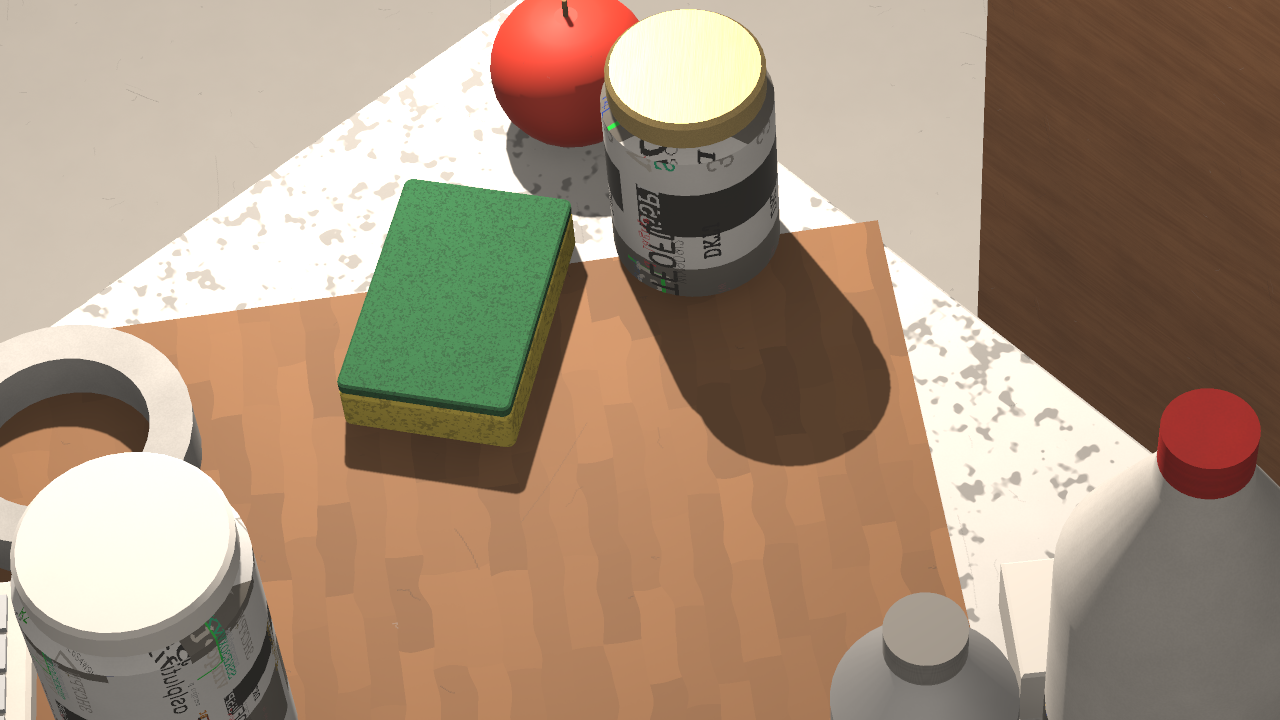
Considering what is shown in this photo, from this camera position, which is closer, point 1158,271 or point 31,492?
point 31,492

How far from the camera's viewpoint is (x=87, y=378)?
144.0 centimetres

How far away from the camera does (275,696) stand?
1288 mm

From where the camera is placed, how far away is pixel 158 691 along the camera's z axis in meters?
1.224

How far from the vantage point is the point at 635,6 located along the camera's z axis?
2558 mm

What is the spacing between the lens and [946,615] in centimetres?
117.9

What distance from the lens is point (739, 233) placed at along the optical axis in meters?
1.427

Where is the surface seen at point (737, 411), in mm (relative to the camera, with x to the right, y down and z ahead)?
(41, 22, 1422)

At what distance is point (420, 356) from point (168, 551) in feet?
0.723

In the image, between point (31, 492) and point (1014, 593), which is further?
point (31, 492)

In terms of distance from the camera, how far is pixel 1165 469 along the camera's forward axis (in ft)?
3.374

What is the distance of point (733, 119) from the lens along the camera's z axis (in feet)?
4.508

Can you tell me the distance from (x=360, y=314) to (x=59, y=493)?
22.4cm

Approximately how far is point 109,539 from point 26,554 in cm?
3.0

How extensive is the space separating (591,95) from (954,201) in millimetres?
989

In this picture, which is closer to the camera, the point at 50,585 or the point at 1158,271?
the point at 50,585

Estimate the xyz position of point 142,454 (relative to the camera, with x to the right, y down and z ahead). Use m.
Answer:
(-0.182, 0.035, 1.246)

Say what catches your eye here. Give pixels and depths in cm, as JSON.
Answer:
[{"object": "sponge", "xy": [458, 313], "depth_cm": 142.6}]
